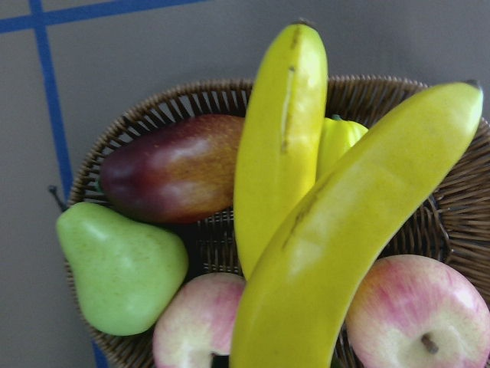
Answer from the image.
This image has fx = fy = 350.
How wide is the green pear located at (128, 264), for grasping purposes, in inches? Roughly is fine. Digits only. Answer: 3
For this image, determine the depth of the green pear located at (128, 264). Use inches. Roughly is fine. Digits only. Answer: 8
